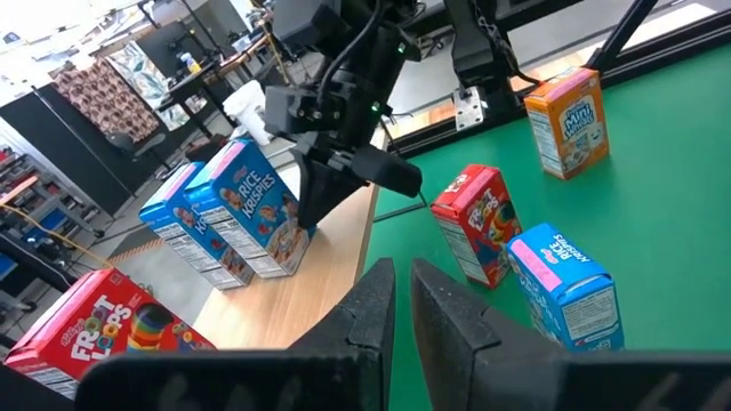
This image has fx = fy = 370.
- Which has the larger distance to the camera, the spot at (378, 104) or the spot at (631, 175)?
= spot at (631, 175)
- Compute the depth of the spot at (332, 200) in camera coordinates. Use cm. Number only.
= 37.0
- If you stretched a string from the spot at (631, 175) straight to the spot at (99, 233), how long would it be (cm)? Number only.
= 542.1
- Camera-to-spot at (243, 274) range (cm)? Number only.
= 39.4
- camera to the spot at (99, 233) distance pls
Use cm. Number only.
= 447.9
